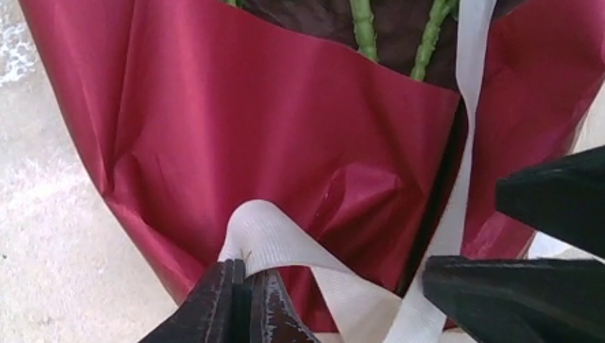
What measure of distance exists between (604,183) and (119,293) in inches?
7.95

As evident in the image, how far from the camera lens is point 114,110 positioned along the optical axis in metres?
0.199

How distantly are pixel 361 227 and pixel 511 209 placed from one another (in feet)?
0.181

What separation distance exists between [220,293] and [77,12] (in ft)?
0.397

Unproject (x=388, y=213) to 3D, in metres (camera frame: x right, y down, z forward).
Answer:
(0.030, 0.015, 0.208)

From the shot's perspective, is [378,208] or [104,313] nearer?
[378,208]

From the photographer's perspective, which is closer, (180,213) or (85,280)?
(180,213)

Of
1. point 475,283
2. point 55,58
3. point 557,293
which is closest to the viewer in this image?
point 557,293

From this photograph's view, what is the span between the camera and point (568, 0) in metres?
0.188

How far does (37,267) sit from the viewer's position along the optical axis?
0.255 metres

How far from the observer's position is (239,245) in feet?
0.499

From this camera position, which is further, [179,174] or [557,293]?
[179,174]

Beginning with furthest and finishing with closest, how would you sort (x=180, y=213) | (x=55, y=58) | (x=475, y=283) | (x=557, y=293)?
(x=180, y=213), (x=55, y=58), (x=475, y=283), (x=557, y=293)

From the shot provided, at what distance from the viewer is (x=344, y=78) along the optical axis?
182 mm

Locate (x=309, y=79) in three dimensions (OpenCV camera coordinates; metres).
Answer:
(0.002, -0.029, 0.187)

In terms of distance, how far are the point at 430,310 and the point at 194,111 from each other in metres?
0.106

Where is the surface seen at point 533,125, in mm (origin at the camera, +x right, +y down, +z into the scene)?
(75, -15, 197)

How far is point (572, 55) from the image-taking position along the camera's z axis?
7.47 inches

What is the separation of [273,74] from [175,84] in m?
0.040

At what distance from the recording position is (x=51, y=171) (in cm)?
24.9

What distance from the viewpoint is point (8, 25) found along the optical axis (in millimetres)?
237

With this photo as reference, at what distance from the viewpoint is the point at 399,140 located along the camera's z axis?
7.29 inches

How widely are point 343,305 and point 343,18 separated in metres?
0.133
